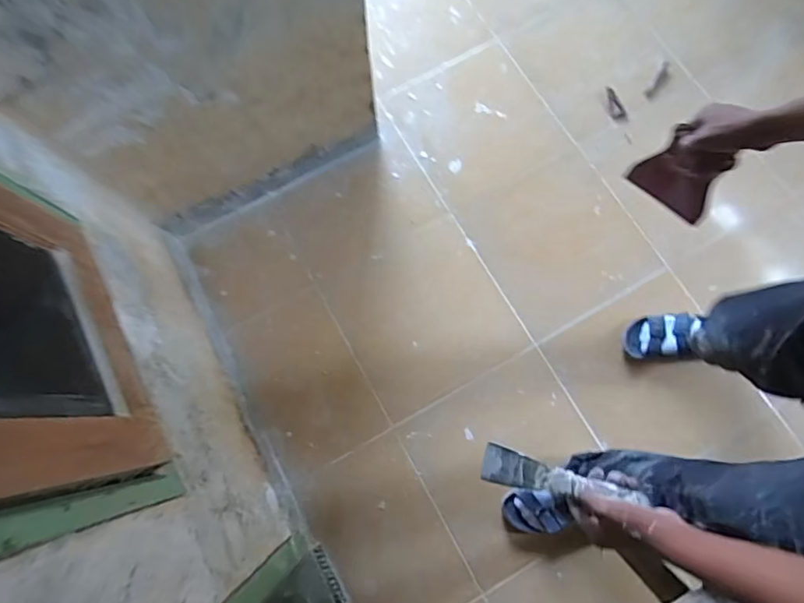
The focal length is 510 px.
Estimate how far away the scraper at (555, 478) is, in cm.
62.2
